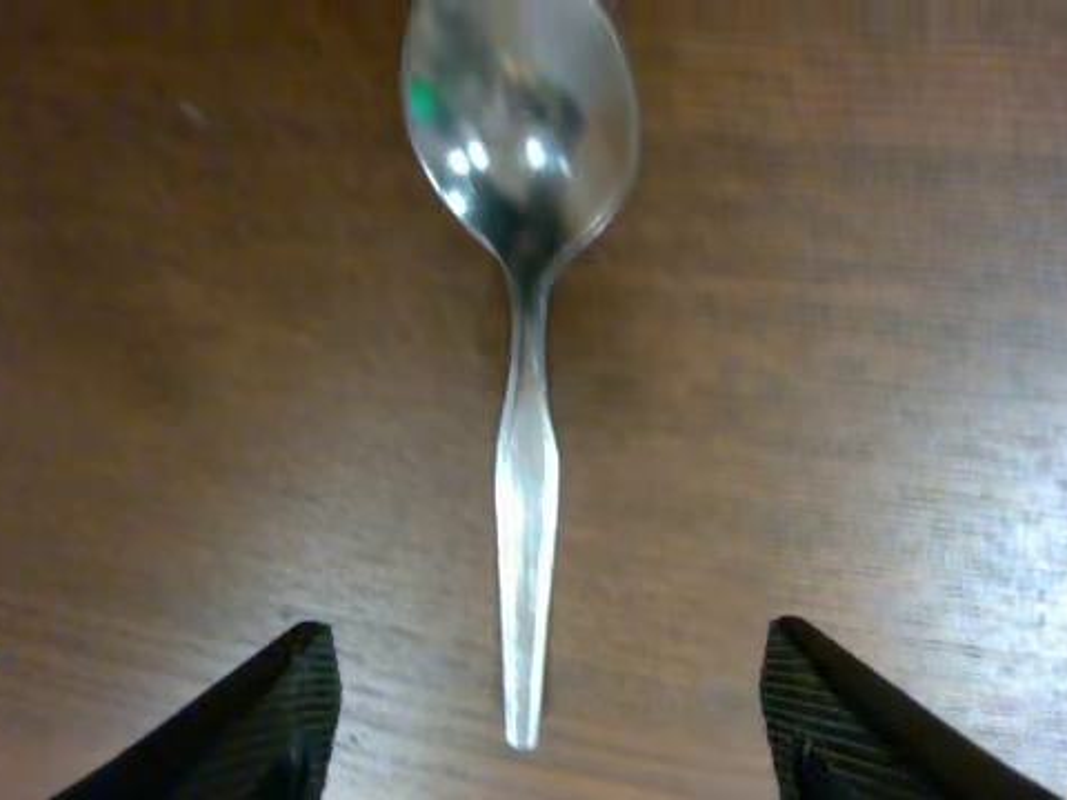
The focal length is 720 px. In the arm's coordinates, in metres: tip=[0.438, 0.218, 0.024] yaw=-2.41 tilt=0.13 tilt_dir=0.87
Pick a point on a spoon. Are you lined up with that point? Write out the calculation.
Spoon: at (516, 78)
Where the gripper would land: (573, 519)
Error right in the image ≈ -0.007 m
Error up in the image ≈ 0.068 m
Image right, in the arm's axes = (cos(yaw), sin(yaw)) = (cos(-2.41), sin(-2.41)) = (-0.744, -0.668)
Image up, in the arm's axes = (-sin(yaw), cos(yaw)) = (0.668, -0.744)
Move = error right × image right + error up × image up = -0.007 × (-0.744, -0.668) + 0.068 × (0.668, -0.744) = (0.051, -0.046) m
Goal = tip + move = (0.438, 0.218) + (0.051, -0.046) = (0.489, 0.172) m
Distance to move = √(0.051² + (-0.046)²) = 0.069 m
Lined up (within 0.02 m)? 0.069 ≥ 0.02, so no
